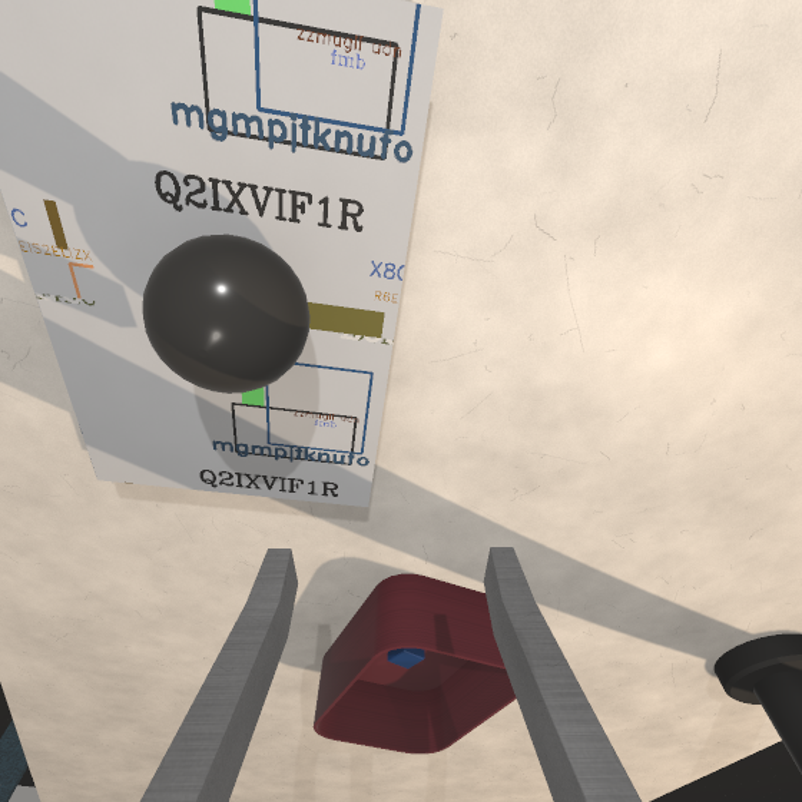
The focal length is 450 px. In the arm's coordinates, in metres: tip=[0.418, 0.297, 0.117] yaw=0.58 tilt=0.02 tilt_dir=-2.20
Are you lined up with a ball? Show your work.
Ball: pixel (225, 314)
Where the gripper would land: (395, 380)
Error right in the image ≈ -0.052 m
Error up in the image ≈ 0.068 m
Image right, in the arm's axes = (cos(yaw), sin(yaw)) = (cos(0.58), sin(0.58)) = (0.836, 0.548)
Image up, in the arm's axes = (-sin(yaw), cos(yaw)) = (-0.548, 0.836)
Move = error right * image right + error up * image up = -0.052 * (0.836, 0.548) + 0.068 * (-0.548, 0.836) = (-0.081, 0.028) m
Goal = tip + move = (0.418, 0.297) + (-0.081, 0.028) = (0.337, 0.325) m
Length of the move = sqrt((-0.081)^2 + 0.028^2) = 0.086 m
Lined up (within 0.02 m)? 0.086 >= 0.02, so no
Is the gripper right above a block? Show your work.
Block: pixel (406, 656)
Where the gripper would land: (395, 380)
Error right in the image ≈ 0.011 m
Error up in the image ≈ -0.241 m
Image right, in the arm's axes = (cos(yaw), sin(yaw)) = (cos(0.58), sin(0.58)) = (0.836, 0.548)
Image up, in the arm's axes = (-sin(yaw), cos(yaw)) = (-0.548, 0.836)
Move = error right * image right + error up * image up = 0.011 * (0.836, 0.548) + (-0.241) * (-0.548, 0.836) = (0.141, -0.195) m
Goal = tip + move = (0.418, 0.297) + (0.141, -0.195) = (0.559, 0.102) m
Length of the move = sqrt(0.141^2 + (-0.195)^2) = 0.241 m
Lined up (within 0.02 m)? 0.241 >= 0.02, so no
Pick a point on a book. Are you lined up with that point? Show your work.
Book: pixel (218, 153)
Where the gripper would land: (395, 380)
Error right in the image ≈ -0.063 m
Error up in the image ≈ 0.106 m
Image right, in the arm's axes = (cos(yaw), sin(yaw)) = (cos(0.58), sin(0.58)) = (0.836, 0.548)
Image up, in the arm's axes = (-sin(yaw), cos(yaw)) = (-0.548, 0.836)
Move = error right * image right + error up * image up = -0.063 * (0.836, 0.548) + 0.106 * (-0.548, 0.836) = (-0.111, 0.054) m
Goal = tip + move = (0.418, 0.297) + (-0.111, 0.054) = (0.307, 0.351) m
Length of the move = sqrt((-0.111)^2 + 0.054^2) = 0.123 m
Lined up (within 0.02 m)? 0.123 >= 0.02, so no
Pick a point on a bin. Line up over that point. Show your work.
Bin: pixel (423, 691)
Where the gripper would land: (395, 380)
Error right in the image ≈ 0.029 m
Error up in the image ≈ -0.353 m
Image right, in the arm's axes = (cos(yaw), sin(yaw)) = (cos(0.58), sin(0.58)) = (0.836, 0.548)
Image up, in the arm's axes = (-sin(yaw), cos(yaw)) = (-0.548, 0.836)
Move = error right * image right + error up * image up = 0.029 * (0.836, 0.548) + (-0.353) * (-0.548, 0.836) = (0.218, -0.279) m
Goal = tip + move = (0.418, 0.297) + (0.218, -0.279) = (0.636, 0.018) m
Length of the move = sqrt(0.218^2 + (-0.279)^2) = 0.354 m
Lined up to begin with (within 0.02 m)? 0.354 >= 0.02, so no
